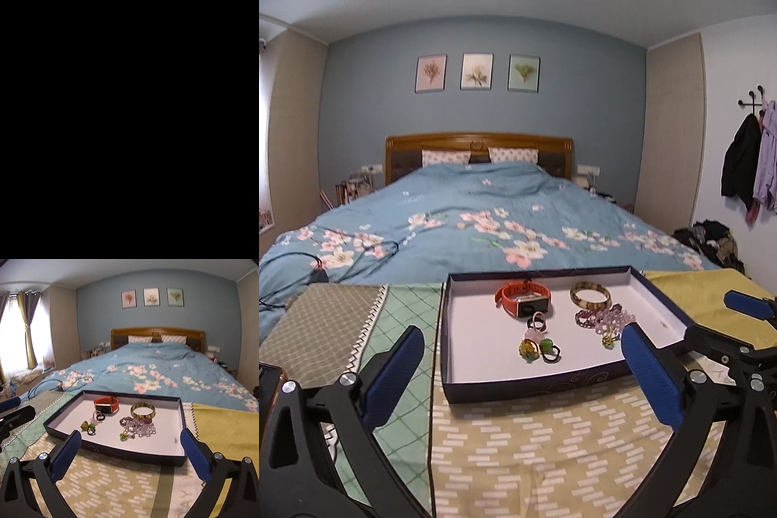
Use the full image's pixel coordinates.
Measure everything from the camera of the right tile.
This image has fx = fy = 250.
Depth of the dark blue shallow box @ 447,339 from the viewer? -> approx. 231 millimeters
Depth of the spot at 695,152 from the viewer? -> approx. 1540 millimeters
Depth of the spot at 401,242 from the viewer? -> approx. 689 millimeters
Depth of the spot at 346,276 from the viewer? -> approx. 528 millimeters
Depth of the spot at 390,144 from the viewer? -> approx. 1927 millimeters
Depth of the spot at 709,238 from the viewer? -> approx. 1323 millimeters
